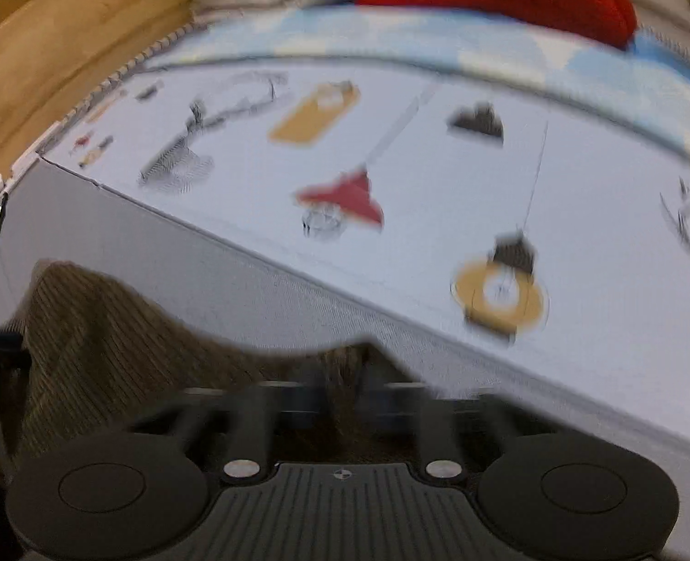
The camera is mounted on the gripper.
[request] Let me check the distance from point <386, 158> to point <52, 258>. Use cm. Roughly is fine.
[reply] 44 cm.
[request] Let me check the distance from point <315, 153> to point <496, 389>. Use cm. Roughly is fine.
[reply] 26 cm.
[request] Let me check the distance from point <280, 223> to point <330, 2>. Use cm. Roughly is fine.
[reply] 67 cm.
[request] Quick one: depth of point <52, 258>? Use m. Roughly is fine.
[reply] 0.34 m.
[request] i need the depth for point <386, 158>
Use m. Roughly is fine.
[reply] 0.30 m.
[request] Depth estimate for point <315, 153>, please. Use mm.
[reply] 317 mm.
